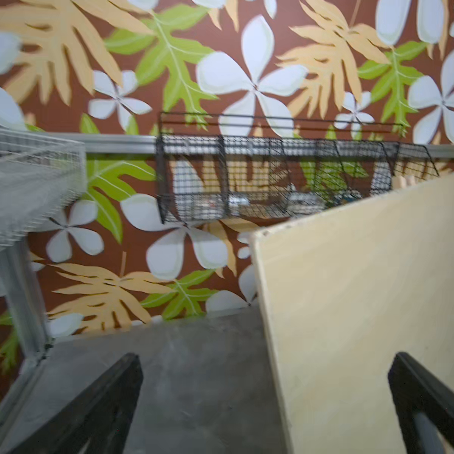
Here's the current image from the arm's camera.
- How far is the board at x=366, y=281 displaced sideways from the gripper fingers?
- Right: 9.4 cm
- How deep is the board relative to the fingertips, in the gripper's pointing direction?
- 12.5 cm
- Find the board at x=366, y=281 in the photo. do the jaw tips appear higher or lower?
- Lower
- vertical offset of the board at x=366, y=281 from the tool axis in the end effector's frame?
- Down: 6.2 cm
